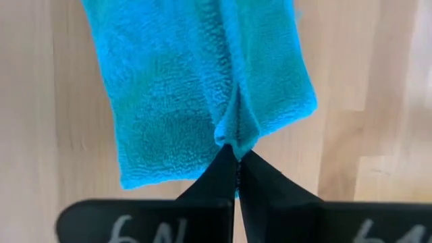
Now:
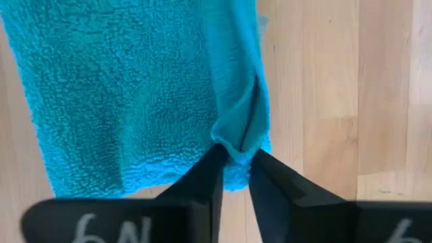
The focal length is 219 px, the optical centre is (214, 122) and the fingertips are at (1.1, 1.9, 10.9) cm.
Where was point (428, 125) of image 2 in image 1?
[413, 120]
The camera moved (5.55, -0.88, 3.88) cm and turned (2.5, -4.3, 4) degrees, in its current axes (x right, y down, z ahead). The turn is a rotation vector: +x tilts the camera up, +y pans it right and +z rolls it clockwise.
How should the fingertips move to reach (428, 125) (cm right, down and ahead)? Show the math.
Same point in image 1: (413, 120)
Lens distortion: small
Corrected for the turn = (413, 120) rotated by (-2.5, 4.3, -4) degrees = (445, 114)
Parallax in x = 445 - 428 = 17 px
Pixels from centre = 445 - 214 = 231 px
Depth = (focal length * move right - pixels from centre * move ahead) / parallax = (219 * 5.55 - 231 * 3.88) / 17 = (1215.45 - 896.28) / 17 = 319.17 / 17 = 18.8 cm
Right of the camera ≈ 18.6 cm
Down from the camera ≈ 0.3 cm
Offset = (right, down, depth) - fingertips = (18.6, 0.3, 18.8) - (1.1, 1.9, 10.9) = (17.5, -1.6, 7.9) cm
If I closed now, would that point be between the fingertips? no
